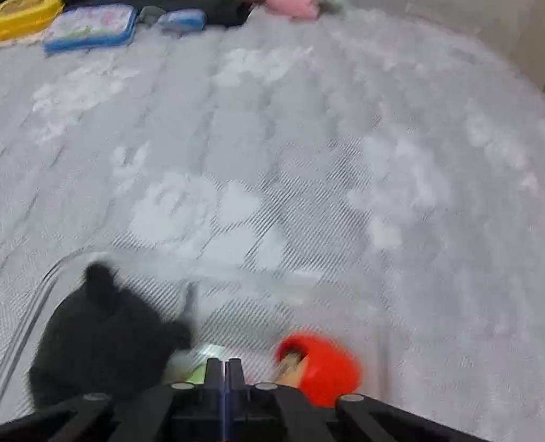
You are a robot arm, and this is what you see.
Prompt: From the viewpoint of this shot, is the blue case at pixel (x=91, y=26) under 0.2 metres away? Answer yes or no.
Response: no

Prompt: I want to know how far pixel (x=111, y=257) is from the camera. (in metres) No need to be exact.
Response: 0.27 metres

